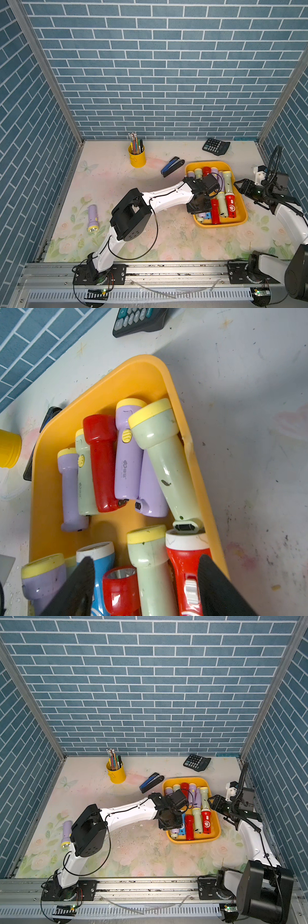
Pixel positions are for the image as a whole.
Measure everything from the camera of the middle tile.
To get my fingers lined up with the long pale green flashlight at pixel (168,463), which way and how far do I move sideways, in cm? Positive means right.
2.6
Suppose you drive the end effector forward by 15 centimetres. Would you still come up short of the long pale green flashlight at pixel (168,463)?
No.
